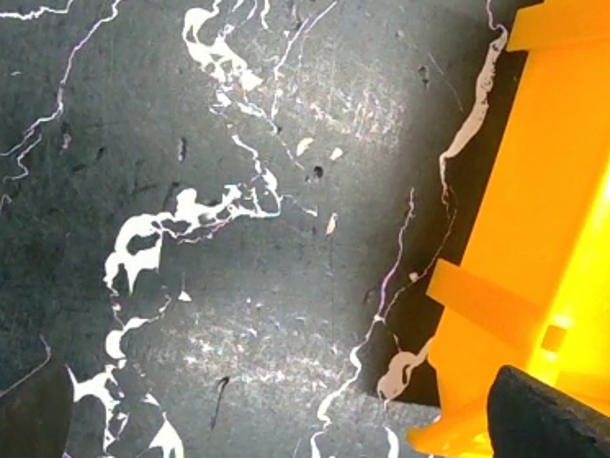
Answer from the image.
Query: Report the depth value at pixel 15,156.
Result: 22.1 cm
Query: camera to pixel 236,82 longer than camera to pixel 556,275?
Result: Yes
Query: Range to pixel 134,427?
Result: 24.2 cm
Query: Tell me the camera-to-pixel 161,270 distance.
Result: 23.7 cm
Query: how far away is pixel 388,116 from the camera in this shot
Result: 24.9 cm
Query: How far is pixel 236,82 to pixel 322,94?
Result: 2.9 cm
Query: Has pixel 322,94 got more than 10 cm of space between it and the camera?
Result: Yes
